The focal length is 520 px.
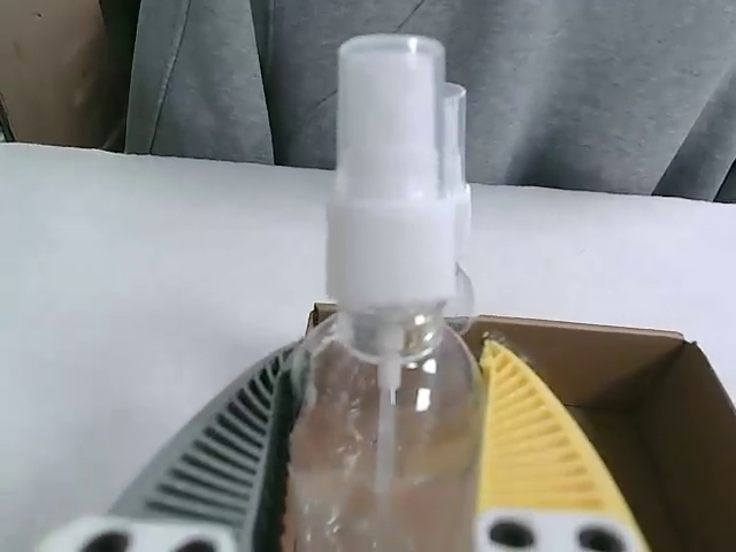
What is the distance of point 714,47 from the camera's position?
37.4 centimetres

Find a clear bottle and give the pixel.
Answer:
(386, 460)

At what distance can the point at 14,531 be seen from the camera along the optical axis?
192 mm

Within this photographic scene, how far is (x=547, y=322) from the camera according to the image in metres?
0.229

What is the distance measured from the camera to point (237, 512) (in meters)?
0.081

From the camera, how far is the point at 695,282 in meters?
0.354

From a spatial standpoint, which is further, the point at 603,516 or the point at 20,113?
the point at 20,113

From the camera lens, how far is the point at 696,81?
0.391 m

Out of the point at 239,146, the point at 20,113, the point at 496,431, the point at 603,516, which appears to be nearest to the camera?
the point at 603,516

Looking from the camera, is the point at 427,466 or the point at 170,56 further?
the point at 170,56

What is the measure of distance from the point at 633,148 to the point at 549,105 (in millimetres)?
85

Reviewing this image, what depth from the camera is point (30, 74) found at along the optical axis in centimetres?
108.2

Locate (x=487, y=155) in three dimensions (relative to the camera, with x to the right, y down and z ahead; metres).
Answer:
(0.098, -0.102, 0.431)

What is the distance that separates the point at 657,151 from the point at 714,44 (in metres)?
0.087

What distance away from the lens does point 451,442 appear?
102 millimetres

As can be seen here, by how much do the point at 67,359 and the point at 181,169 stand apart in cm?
20.7

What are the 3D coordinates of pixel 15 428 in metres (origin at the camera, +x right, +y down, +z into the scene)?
(-0.155, 0.065, 0.227)

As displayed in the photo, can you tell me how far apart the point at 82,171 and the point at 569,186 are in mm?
402
